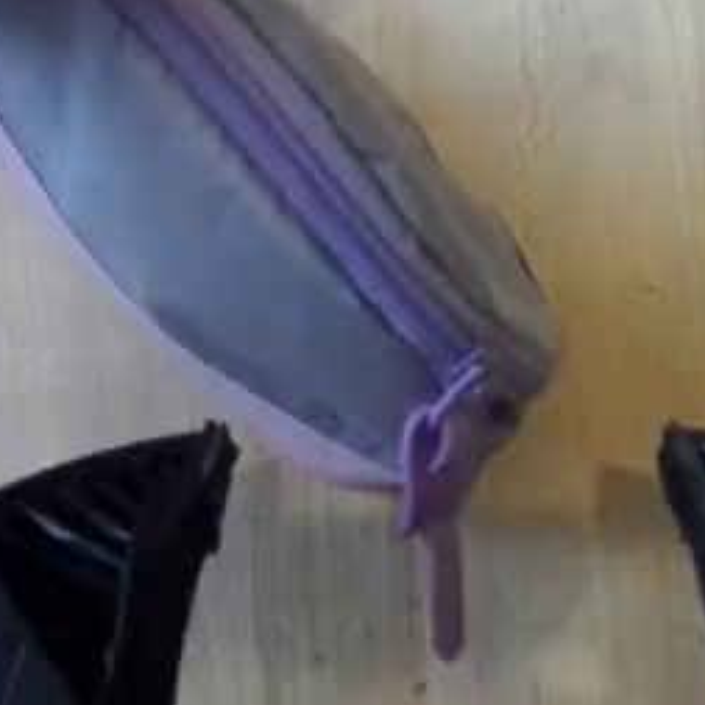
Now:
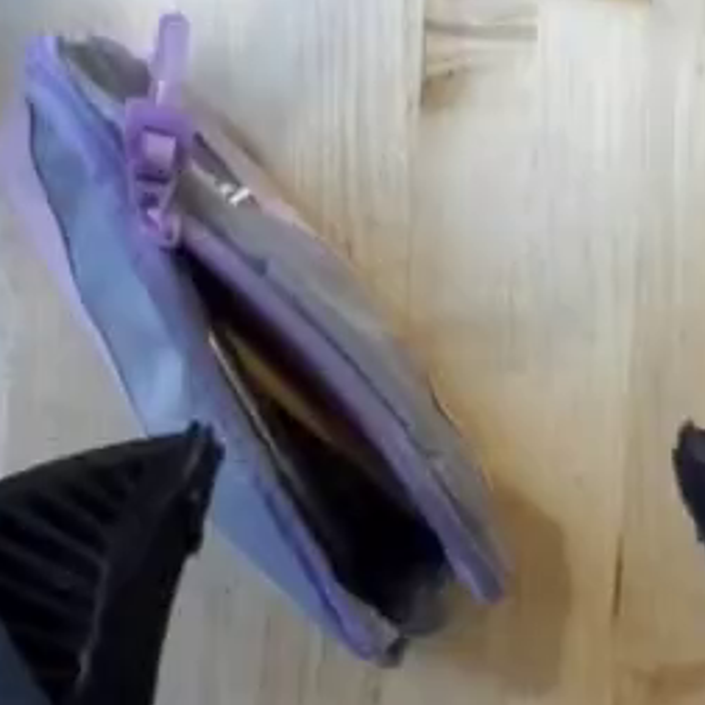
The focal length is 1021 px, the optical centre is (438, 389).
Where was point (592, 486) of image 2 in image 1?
[672, 295]
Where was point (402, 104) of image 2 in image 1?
out of view
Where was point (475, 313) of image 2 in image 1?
[479, 86]
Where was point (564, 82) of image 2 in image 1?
out of view
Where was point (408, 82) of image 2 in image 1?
out of view
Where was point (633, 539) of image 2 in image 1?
out of view
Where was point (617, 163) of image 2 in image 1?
out of view
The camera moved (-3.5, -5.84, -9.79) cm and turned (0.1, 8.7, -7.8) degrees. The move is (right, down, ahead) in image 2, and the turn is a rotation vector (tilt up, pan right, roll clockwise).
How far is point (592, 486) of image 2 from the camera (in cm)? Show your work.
In image 1: (672, 295)
Lens distortion: small
With the camera's turn undone = (672, 295) rotated by (-0.1, -8.7, 7.8) degrees = (524, 320)
Parallax in y = 320 − 486 = -166 px
Pixels from centre = 320 − 389 = -69 px
Depth = (focal length × move down − pixels from centre × move ahead) ÷ parallax = (1021 × (-5.84) − (-69) × (-9.79)) ÷ (-166) = (-5962.64 − 675.51) ÷ (-166) = -6638.15 ÷ (-166) = 40.0 cm
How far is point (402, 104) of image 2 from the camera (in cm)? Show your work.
In image 1: out of view, so can't triangulate
Depth by eye ≈ 38.9 cm
